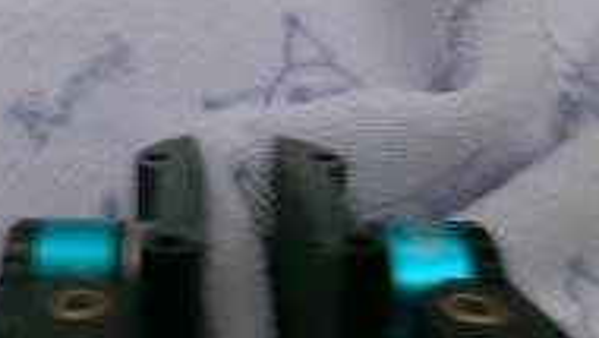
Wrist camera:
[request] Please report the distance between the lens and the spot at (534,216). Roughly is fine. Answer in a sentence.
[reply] The camera sees the spot at (534,216) at a depth of 4 inches.
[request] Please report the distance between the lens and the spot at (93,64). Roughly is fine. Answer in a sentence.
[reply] The camera sees the spot at (93,64) at a depth of 4 inches.
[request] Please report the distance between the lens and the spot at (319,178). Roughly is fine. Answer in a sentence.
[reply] The camera sees the spot at (319,178) at a depth of 4 inches.
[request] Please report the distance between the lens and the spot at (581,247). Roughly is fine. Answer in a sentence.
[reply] The camera sees the spot at (581,247) at a depth of 4 inches.
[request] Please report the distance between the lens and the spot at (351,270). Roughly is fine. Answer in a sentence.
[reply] The camera sees the spot at (351,270) at a depth of 3 inches.
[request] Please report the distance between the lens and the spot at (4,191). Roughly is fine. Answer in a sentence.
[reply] The camera sees the spot at (4,191) at a depth of 4 inches.
